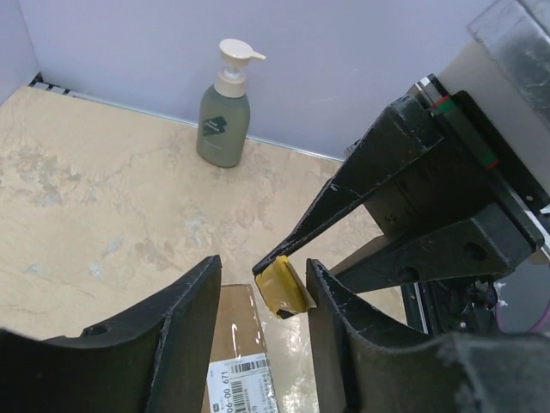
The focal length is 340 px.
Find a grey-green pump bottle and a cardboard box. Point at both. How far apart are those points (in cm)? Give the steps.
Grey-green pump bottle: pixel (224, 118), depth ≈ 52.0 cm
Cardboard box: pixel (239, 383), depth ≈ 33.3 cm
Offset in the image plane ≈ 31.8 cm
Depth offset = 52.0 - 33.3 = 18.7 cm
Total distance = √(offset in the image plane² + depth offset²) = √(31.8² + 18.7²) = 36.9 cm
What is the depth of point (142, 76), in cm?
63.8
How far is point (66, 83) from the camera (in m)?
0.662
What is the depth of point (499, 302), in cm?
56.8
